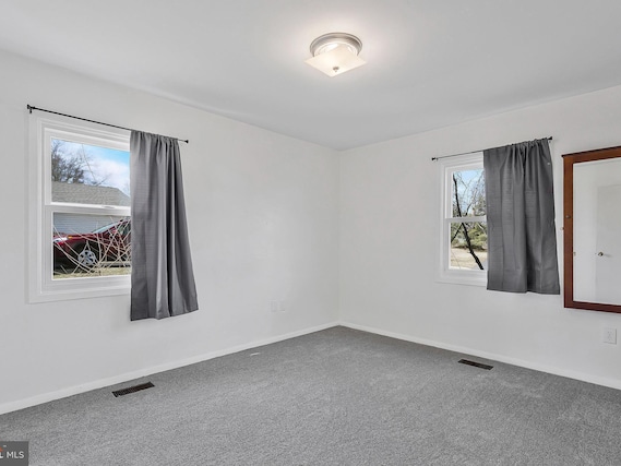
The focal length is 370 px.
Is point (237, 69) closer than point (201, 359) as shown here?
Yes

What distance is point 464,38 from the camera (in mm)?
2333

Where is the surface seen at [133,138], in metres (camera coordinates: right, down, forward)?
(-1.49, -0.80, 3.06)

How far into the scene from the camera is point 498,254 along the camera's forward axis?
362cm

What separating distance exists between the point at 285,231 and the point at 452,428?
8.96 ft

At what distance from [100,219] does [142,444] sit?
5.87ft

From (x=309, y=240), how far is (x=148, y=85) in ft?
8.34

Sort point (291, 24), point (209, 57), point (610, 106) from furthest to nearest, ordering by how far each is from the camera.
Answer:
point (610, 106), point (209, 57), point (291, 24)

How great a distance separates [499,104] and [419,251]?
5.58 ft

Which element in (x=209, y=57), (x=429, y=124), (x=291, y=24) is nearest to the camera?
(x=291, y=24)

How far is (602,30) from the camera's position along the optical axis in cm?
224

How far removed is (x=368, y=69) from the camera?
2.74 meters

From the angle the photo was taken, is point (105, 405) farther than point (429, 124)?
No

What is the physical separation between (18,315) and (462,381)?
3424 millimetres

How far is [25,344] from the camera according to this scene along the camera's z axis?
8.35 ft

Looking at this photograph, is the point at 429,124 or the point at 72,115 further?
the point at 429,124

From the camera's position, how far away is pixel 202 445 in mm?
2104

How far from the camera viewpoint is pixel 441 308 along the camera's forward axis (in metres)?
4.09

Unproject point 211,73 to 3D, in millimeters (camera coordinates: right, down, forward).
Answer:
(-759, -1217, 2794)

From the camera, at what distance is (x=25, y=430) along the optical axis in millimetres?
2219

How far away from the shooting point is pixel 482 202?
393cm

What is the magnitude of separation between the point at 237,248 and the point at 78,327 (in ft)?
5.28

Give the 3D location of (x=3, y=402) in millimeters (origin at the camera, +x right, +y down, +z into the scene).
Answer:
(-2066, 1139, 2432)
